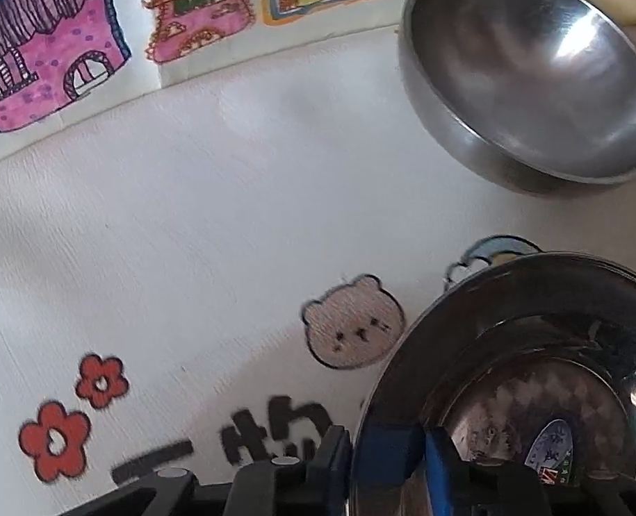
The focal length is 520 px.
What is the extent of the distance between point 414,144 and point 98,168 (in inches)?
5.56

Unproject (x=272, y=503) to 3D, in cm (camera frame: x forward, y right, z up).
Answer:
(8.2, -0.9, -4.2)

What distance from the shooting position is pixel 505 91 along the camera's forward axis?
0.212 m

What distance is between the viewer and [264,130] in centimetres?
22.5

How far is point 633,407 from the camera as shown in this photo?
6.25 inches

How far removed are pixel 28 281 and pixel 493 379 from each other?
0.185 metres

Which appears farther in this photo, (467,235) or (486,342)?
(467,235)

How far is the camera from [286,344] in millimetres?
194

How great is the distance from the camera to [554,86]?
21.7cm

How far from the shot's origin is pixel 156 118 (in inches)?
8.79

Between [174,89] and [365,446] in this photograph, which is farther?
[174,89]

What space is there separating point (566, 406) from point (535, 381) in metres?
0.015

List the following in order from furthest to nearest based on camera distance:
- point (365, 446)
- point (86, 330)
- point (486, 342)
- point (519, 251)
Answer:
point (519, 251) > point (86, 330) > point (486, 342) > point (365, 446)

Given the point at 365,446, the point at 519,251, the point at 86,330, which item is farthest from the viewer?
the point at 519,251

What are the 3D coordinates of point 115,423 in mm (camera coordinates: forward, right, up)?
(178, -78, -60)

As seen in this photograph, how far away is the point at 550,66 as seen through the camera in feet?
0.713

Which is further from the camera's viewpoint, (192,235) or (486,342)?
(192,235)

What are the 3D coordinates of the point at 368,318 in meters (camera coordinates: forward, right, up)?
(0.200, 0.019, -0.023)

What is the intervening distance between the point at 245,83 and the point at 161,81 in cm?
4.0

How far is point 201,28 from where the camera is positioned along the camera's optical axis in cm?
21.2

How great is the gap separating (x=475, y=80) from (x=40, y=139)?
19.9 centimetres

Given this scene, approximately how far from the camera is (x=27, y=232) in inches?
7.88

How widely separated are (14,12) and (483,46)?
0.194 metres
